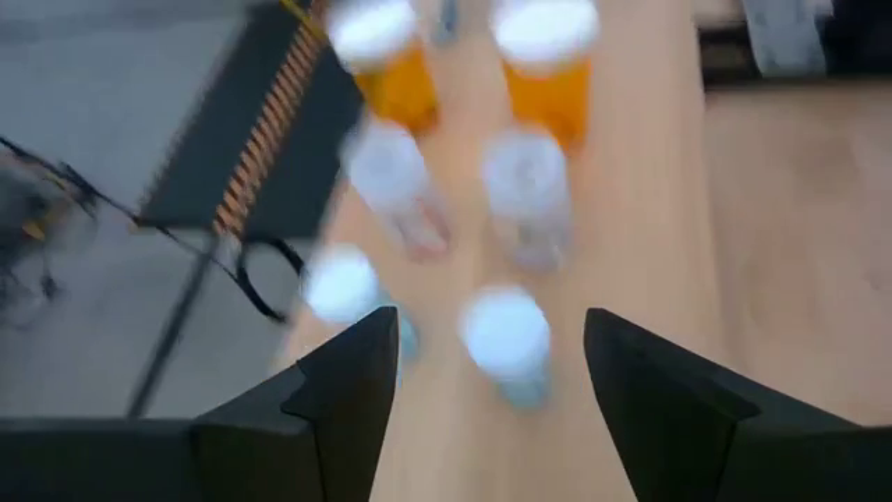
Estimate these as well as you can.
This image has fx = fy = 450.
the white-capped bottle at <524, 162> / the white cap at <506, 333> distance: 6.6 cm
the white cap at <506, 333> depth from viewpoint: 13.6 cm
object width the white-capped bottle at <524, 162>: 2.9 cm
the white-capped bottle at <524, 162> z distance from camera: 16.7 cm
